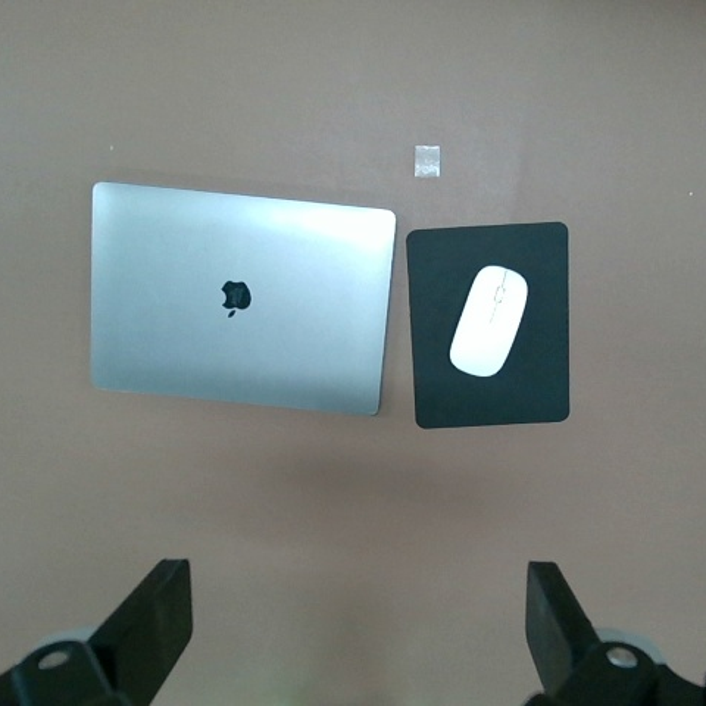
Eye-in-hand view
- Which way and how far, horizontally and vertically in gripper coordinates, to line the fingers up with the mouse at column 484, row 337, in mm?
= right by 101 and up by 47
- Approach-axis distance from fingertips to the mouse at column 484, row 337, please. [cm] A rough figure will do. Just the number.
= 43
